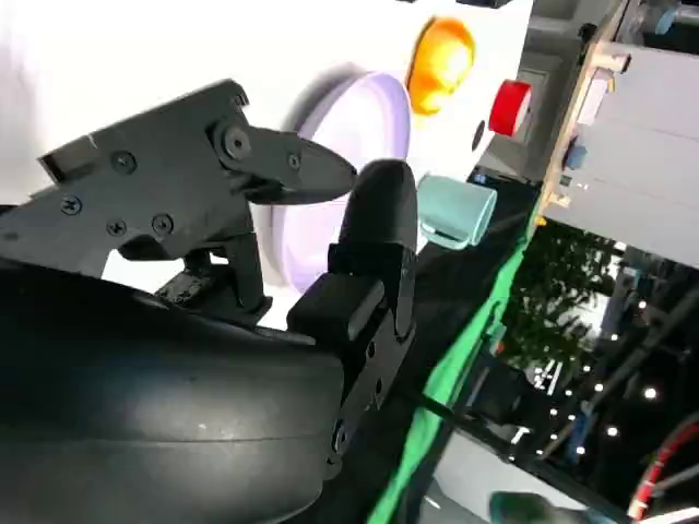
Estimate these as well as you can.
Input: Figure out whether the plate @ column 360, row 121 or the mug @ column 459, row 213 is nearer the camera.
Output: Closer: the plate
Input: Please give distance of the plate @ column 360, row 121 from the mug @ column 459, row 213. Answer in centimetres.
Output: Straight line: 23.7 centimeters.
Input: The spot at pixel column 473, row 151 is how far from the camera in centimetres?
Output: It's roughly 78.8 centimeters from the lens.
